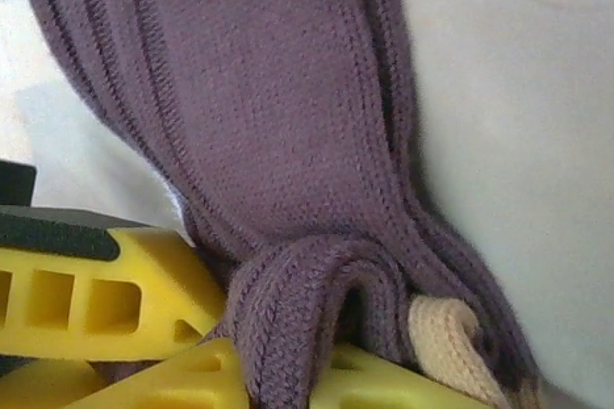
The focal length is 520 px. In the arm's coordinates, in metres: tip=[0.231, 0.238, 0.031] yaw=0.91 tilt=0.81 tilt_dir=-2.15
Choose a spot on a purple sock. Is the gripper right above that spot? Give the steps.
Purple sock: pixel (250, 34)
Where the gripper would land: (362, 301)
Offset right in the image: about -0.020 m
Offset up in the image: about 0.054 m
Image right, in the arm's axes = (cos(yaw), sin(yaw)) = (cos(0.91), sin(0.91)) = (0.614, 0.790)
Image up, in the arm's axes = (-sin(yaw), cos(yaw)) = (-0.790, 0.614)
Move = offset right * image right + offset up * image up = -0.020 * (0.614, 0.790) + 0.054 * (-0.790, 0.614) = (-0.055, 0.017) m
Goal = tip + move = (0.231, 0.238) + (-0.055, 0.017) = (0.176, 0.255) m
Length of the move = sqrt((-0.055)^2 + 0.017^2) = 0.058 m
Lined up (within 0.02 m)? 0.058 >= 0.02, so no
